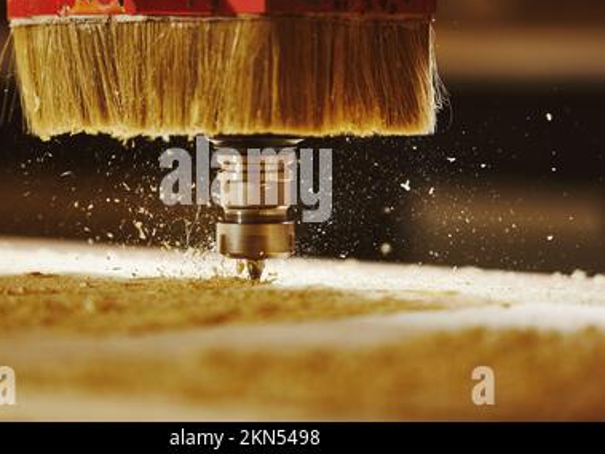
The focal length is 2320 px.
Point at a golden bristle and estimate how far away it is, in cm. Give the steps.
Location: (227, 77)
Opposite edges: (19, 74), (434, 77)
Size in the image = sqrt((434 - 19)**2 + (77 - 74)**2) = 415 px
Actual size ~ 27.6 cm
Depth = focal length * actual size / size in the image = 2320 * 27.6 / 415 = 154.3 cm
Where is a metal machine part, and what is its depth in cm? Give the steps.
Location: (257, 199)
Opposite edges: (256, 278), (257, 138)
Size in the image = sqrt((257 - 256)**2 + (278 - 138)**2) = 140 px
Actual size ~ 9.3 cm
Depth = focal length * actual size / size in the image = 2320 * 9.3 / 140 = 154.1 cm
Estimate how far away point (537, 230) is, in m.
1.89
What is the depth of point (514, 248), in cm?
186.8
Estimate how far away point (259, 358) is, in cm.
133.4
